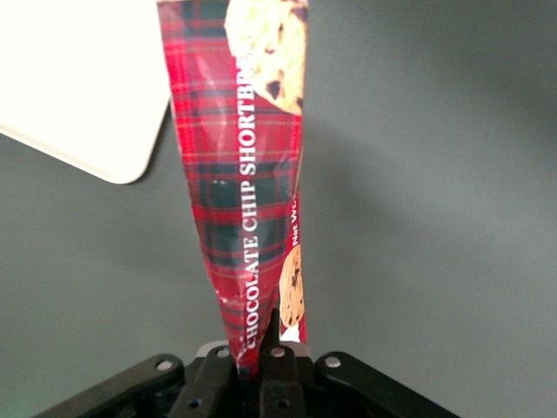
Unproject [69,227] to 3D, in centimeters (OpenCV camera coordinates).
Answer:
(-23.7, 1.6, 37.6)

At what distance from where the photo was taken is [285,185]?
0.290ft

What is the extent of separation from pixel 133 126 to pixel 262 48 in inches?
11.93

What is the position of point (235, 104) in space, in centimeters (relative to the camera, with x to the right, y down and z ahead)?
(-1.0, -2.4, 7.6)

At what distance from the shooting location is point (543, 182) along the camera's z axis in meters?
0.335

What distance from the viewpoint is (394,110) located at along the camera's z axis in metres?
0.321

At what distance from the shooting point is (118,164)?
349 millimetres

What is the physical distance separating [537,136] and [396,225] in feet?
0.509

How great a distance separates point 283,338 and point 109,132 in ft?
0.935

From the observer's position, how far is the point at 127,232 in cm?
37.4

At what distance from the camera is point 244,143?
0.079 metres

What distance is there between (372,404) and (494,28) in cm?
33.9

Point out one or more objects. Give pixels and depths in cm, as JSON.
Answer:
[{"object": "red cookie box", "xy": [249, 183], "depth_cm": 8.2}, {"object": "tray", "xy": [77, 97], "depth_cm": 33.1}]

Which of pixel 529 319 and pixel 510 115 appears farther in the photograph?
pixel 529 319

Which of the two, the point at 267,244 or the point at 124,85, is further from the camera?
the point at 124,85

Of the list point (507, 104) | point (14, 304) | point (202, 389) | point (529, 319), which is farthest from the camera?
point (14, 304)

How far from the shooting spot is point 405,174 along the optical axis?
34.0 centimetres

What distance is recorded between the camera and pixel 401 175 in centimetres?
34.1
